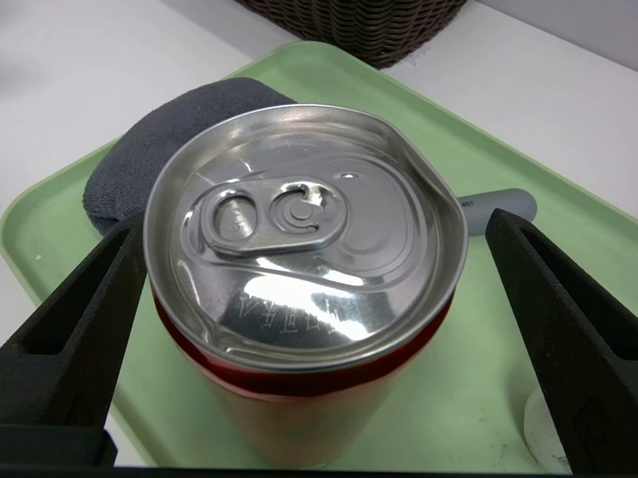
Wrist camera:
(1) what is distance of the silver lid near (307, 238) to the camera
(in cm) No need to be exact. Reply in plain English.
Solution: The depth of the silver lid near (307, 238) is 9 centimetres.
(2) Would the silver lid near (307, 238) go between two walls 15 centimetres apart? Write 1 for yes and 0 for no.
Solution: 1
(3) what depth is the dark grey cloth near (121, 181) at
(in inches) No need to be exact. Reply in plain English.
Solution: Seen from the camera, the dark grey cloth near (121, 181) lies at a depth of 9 inches.
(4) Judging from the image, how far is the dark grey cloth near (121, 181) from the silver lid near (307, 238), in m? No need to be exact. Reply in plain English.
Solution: Between the dark grey cloth near (121, 181) and the silver lid near (307, 238), the distance is 0.16 metres.
